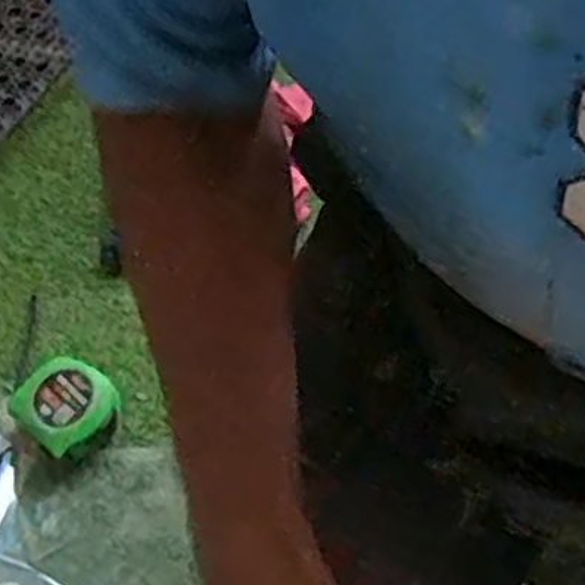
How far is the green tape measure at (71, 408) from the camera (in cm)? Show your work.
Edges: (101, 371), (32, 441)
True size: about 8.3 cm
Size in the image = sqrt((101 - 32)^2 + (441 - 371)^2) = 98 px
Focal length: about 880 px
Depth = focal length * true size / size in the image = 880 * 8.3 / 98 = 74.5 cm
